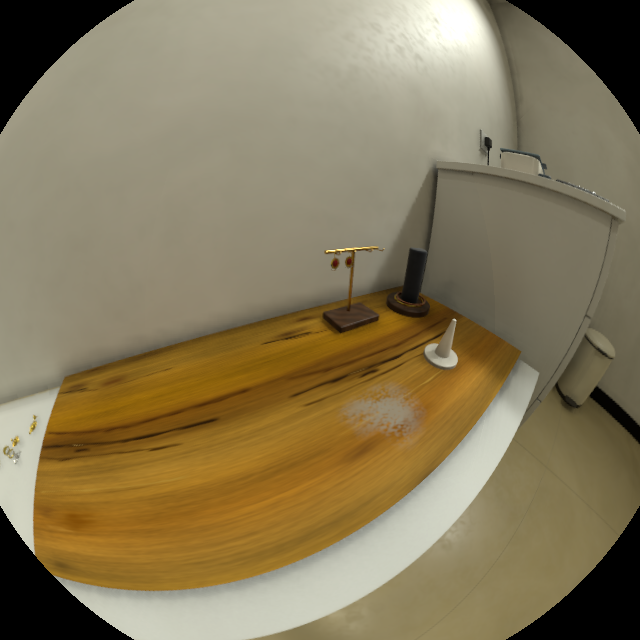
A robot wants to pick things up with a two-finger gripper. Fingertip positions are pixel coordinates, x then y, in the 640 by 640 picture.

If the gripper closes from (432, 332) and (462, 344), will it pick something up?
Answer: Yes

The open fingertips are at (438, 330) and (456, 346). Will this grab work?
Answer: Yes

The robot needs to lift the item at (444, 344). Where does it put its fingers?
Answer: [[436, 334], [457, 342]]

